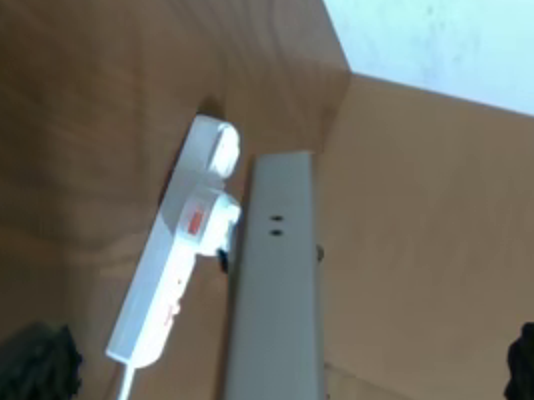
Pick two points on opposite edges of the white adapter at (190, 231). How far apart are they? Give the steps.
Actual span ≈ 20.9 cm
Edges: (140, 367), (230, 127)
Span in pixels = √((230 - 140)² + (367 - 127)²) = 256 px
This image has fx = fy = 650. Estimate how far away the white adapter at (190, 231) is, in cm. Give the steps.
Depth = focal length × actual span / span in pixels = 650 × 20.9 / 256 = 53.1 cm
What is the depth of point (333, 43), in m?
0.868
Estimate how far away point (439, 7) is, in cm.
68.9
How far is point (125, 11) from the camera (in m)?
0.410
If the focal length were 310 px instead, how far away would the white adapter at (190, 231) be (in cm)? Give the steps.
Depth = focal length × actual span / span in pixels = 310 × 20.9 / 256 = 25.3 cm
